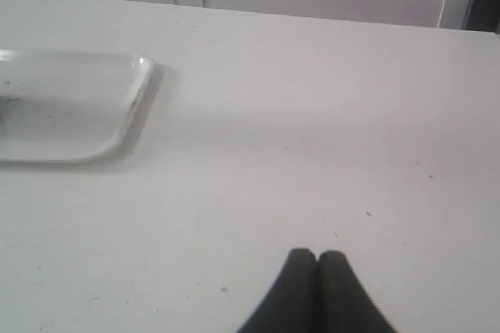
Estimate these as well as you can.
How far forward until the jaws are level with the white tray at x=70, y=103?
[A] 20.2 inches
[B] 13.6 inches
B
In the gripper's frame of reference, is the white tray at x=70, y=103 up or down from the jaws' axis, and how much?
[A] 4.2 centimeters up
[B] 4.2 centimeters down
B
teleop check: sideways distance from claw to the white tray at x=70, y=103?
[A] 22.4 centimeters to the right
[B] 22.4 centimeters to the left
B
